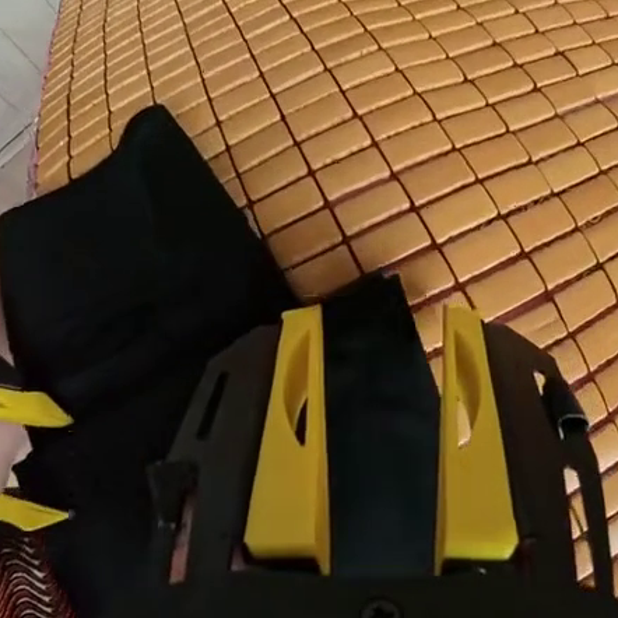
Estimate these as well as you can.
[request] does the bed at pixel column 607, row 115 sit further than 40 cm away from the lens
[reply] No
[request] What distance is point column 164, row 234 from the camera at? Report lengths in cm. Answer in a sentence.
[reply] The z-distance from the camera to point column 164, row 234 is 20.5 cm.
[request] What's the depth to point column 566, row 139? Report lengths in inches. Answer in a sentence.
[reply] From the viewpoint of this photo, point column 566, row 139 is 6.9 in away.
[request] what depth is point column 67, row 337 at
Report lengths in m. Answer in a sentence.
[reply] In camera coordinates, point column 67, row 337 has a depth of 0.207 m.
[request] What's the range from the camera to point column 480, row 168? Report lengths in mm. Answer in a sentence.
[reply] The range from the camera to point column 480, row 168 is 181 mm.
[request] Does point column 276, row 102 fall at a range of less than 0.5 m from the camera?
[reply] Yes
